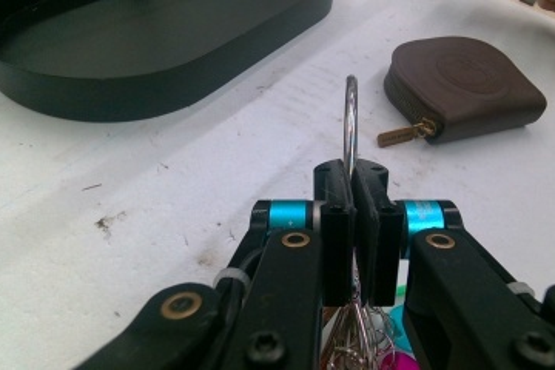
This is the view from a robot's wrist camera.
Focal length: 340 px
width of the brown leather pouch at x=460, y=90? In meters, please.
Best guess: 0.111 m.

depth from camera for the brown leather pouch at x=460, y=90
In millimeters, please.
I'd estimate 224 mm.

